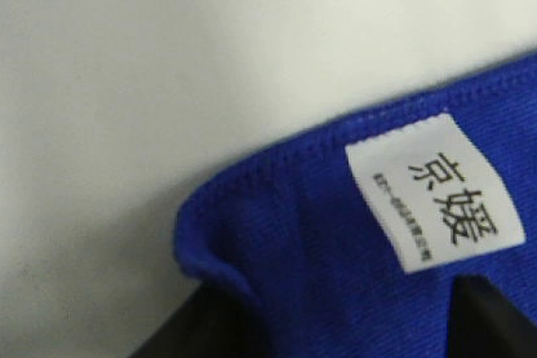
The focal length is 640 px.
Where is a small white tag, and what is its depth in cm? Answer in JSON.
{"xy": [438, 198], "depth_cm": 13.0}
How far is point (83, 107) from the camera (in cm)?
11.8
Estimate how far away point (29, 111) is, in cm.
11.5
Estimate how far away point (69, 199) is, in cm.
11.7
